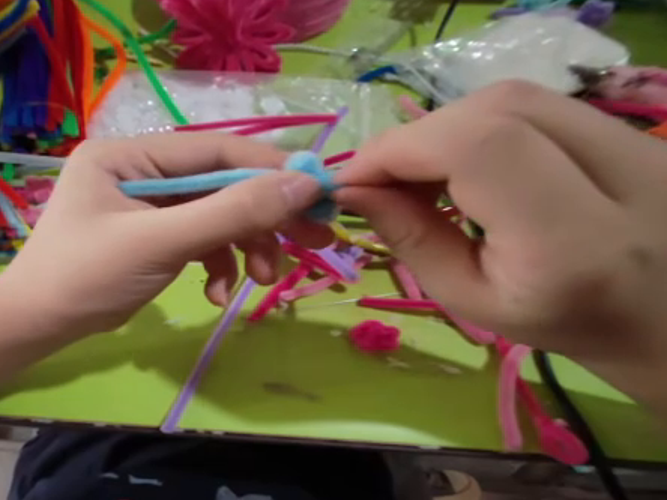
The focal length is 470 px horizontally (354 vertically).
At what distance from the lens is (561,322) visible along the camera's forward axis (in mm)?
154

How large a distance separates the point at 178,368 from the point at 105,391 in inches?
1.63

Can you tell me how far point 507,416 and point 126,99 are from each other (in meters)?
0.351

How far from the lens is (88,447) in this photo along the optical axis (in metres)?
0.329

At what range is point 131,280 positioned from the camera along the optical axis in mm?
144

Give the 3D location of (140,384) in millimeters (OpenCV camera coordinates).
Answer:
(-92, 86, 214)

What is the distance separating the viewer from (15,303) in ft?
0.457

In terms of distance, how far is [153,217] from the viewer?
0.141 metres

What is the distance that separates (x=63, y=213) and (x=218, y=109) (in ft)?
0.821

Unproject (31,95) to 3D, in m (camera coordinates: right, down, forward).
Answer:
(-0.192, -0.137, 0.304)

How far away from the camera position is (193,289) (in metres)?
0.271

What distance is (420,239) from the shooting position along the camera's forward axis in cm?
16.2

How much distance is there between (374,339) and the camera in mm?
264

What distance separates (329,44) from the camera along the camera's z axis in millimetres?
463

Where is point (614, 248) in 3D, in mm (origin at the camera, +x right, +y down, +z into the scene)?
(59, 2, 135)
